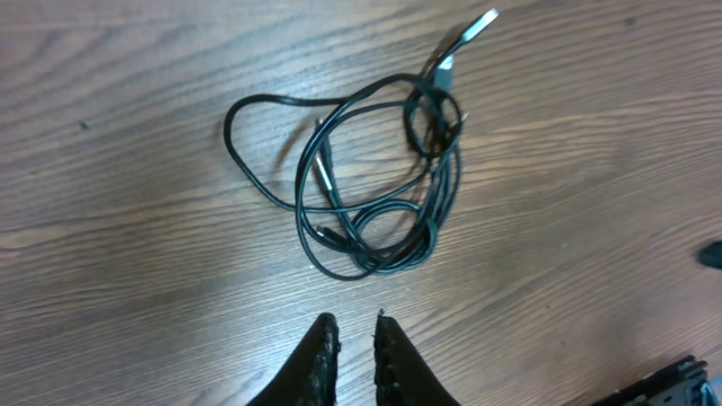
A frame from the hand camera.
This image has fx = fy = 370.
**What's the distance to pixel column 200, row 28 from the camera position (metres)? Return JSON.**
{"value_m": 0.265}

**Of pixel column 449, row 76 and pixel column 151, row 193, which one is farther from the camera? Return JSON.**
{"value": "pixel column 449, row 76"}

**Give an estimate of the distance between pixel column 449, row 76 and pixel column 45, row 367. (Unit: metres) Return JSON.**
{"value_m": 0.389}

